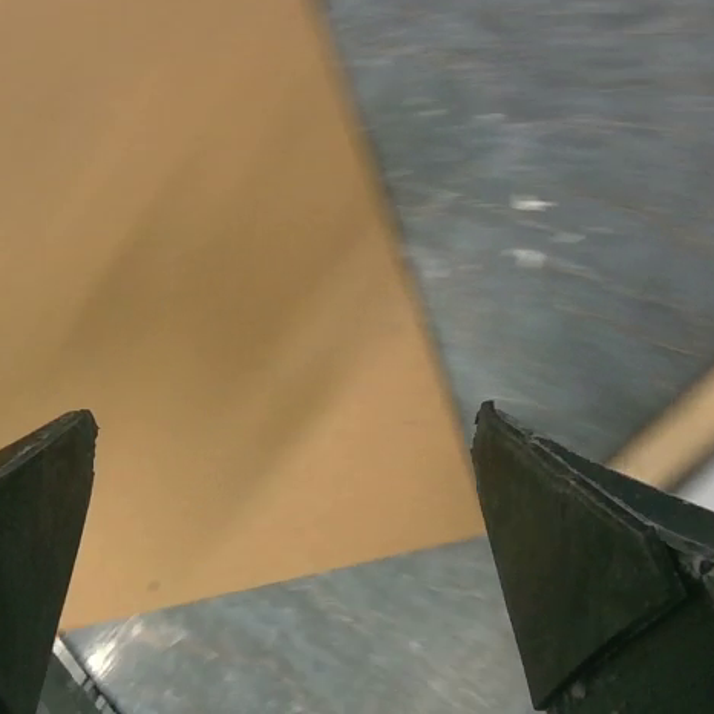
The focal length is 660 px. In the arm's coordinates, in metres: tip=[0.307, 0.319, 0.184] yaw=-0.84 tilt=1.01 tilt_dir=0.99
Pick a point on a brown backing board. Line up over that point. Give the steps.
Brown backing board: pixel (169, 288)
Going straight down, the gripper lands at: (427, 408)
Error right in the picture: about -0.141 m
Error up in the picture: about 0.066 m
Picture right, in the arm's axes = (cos(yaw), sin(yaw)) = (cos(-0.84), sin(-0.84)) = (0.667, -0.745)
Picture up, in the arm's axes = (-sin(yaw), cos(yaw)) = (0.745, 0.667)
Move = error right * picture right + error up * picture up = -0.141 * (0.667, -0.745) + 0.066 * (0.745, 0.667) = (-0.045, 0.149) m
Target = tip + move = (0.307, 0.319) + (-0.045, 0.149) = (0.262, 0.468) m
Distance to move = sqrt((-0.045)^2 + 0.149^2) = 0.156 m
Lined up before the move (within 0.02 m)? 0.156 >= 0.02, so no
